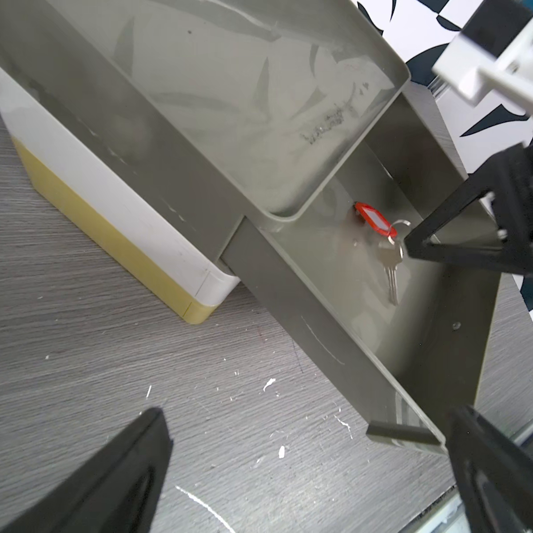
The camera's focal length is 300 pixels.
- Robot, is the red-tagged key under 300 millimetres from your finger tips? Return a boolean.
- True
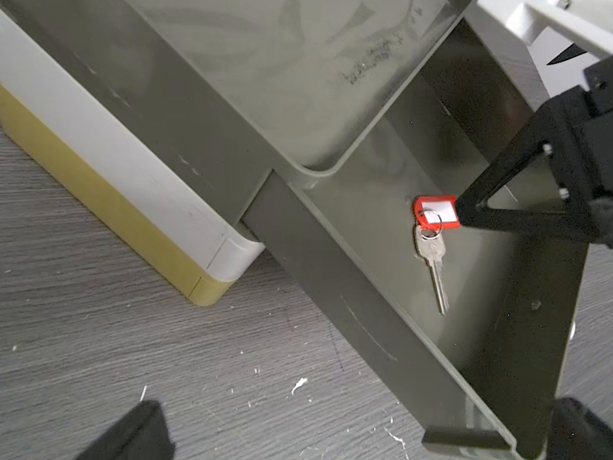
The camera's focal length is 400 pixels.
- Robot, is the red tag under 230 millimetres from your finger tips? Return a boolean.
- True
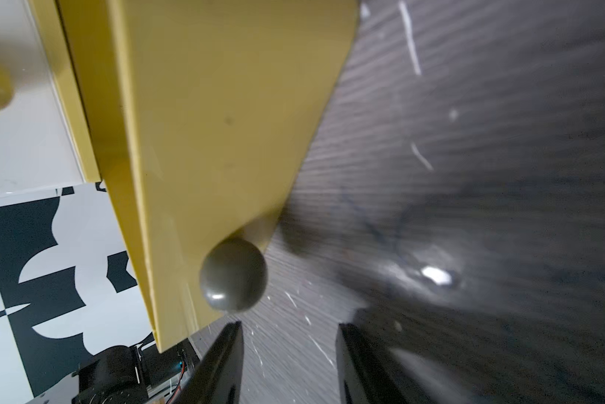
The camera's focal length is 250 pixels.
- Robot, is the round grey knob under 14 millimetres from your finger tips? Return a boolean.
- False
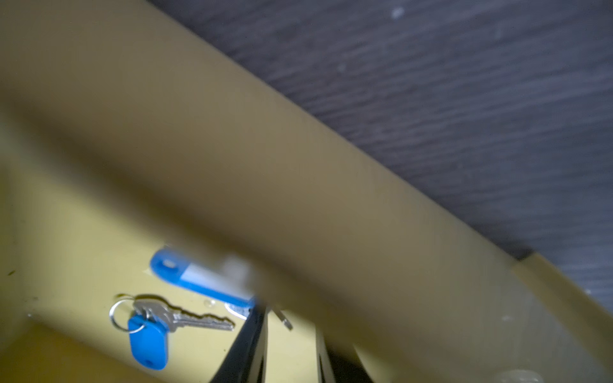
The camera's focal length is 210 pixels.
- Robot, is the blue tag at <147, 341> under 40 millimetres from your finger tips? Return a boolean.
- False
